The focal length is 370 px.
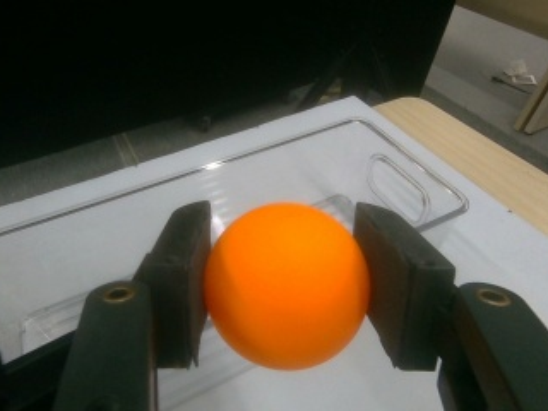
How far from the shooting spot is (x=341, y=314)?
0.08 m

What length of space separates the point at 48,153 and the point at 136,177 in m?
1.00

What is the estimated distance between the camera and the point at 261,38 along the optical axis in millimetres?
1147

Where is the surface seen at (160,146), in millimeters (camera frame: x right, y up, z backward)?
(-434, 225, -1391)

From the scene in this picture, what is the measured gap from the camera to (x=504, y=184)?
0.36 m

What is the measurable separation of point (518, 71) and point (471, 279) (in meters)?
2.06

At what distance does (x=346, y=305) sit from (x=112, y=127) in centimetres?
122.7

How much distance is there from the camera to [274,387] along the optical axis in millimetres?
204

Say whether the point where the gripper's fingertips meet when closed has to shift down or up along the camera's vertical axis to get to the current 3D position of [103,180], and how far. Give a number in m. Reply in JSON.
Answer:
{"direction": "up", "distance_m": 0.028}

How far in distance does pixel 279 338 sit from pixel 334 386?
153 mm

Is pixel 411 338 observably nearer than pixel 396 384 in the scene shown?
Yes

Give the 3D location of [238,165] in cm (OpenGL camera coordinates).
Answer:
(-2.2, 2.5, -23.3)

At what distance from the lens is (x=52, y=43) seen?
0.89 meters

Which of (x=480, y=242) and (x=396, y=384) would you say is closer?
(x=396, y=384)

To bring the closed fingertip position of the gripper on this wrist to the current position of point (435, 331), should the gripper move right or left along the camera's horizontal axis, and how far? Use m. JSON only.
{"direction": "right", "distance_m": 0.030}

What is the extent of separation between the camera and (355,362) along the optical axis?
0.22m

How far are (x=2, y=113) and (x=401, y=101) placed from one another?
102.9 centimetres

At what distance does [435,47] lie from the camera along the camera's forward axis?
46.37 inches

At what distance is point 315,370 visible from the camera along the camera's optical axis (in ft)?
0.69

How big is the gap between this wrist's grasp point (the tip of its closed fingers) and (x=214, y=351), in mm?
131

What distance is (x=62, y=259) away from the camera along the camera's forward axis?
0.689 ft

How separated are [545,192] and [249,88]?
105.6 cm

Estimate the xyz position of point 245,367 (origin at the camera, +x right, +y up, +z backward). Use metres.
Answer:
(-0.016, -0.092, -0.210)

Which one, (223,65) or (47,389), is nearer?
(47,389)

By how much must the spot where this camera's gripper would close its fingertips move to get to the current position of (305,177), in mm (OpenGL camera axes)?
(22, 27, -161)

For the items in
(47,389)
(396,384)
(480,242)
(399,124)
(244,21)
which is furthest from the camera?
(244,21)

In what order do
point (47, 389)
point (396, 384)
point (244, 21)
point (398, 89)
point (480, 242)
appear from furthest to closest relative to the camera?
point (398, 89), point (244, 21), point (480, 242), point (396, 384), point (47, 389)
